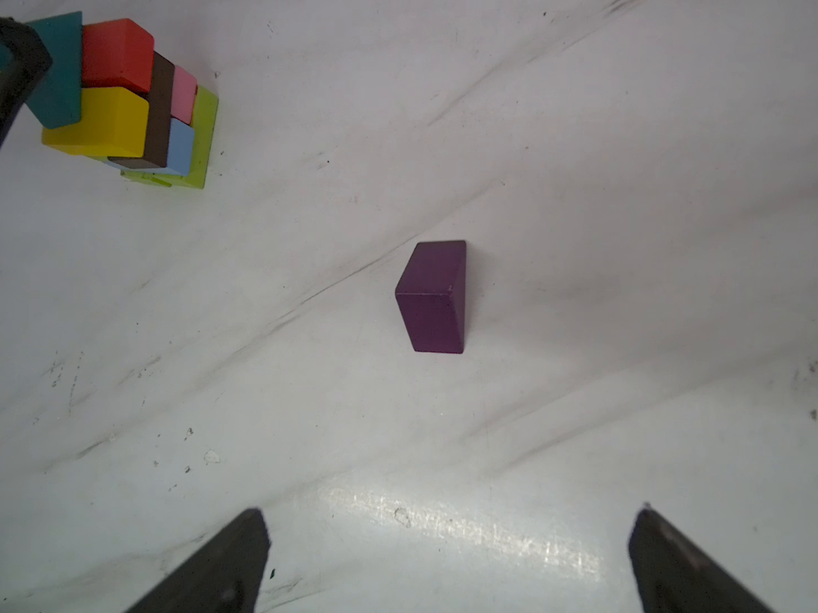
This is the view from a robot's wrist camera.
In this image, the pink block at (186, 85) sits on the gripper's left.
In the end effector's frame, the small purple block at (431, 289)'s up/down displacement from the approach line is 1.8 cm up.
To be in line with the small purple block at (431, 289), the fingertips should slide 0.5 cm left.
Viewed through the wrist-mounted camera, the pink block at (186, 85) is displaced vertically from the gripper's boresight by 10.3 cm up.
